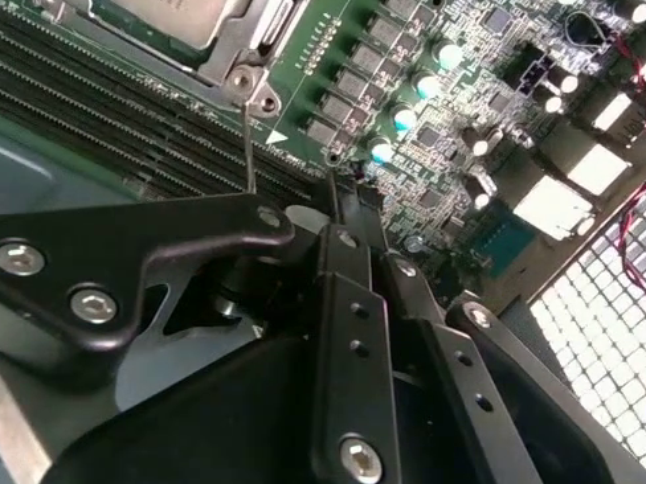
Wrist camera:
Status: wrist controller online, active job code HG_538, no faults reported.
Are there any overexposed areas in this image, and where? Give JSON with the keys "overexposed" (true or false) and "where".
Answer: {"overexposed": true, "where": "the shiny connectors and the white mesh on the right side"}
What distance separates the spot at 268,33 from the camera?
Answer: 175mm
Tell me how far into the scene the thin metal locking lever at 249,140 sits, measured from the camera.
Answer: 197mm
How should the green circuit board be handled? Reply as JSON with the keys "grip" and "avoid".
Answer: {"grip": "hold it gently by the edges", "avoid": "pressing on or scraping the small components"}
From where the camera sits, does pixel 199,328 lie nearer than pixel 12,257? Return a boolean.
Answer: false
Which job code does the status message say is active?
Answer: HG_538
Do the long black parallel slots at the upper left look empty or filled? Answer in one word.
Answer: Empty
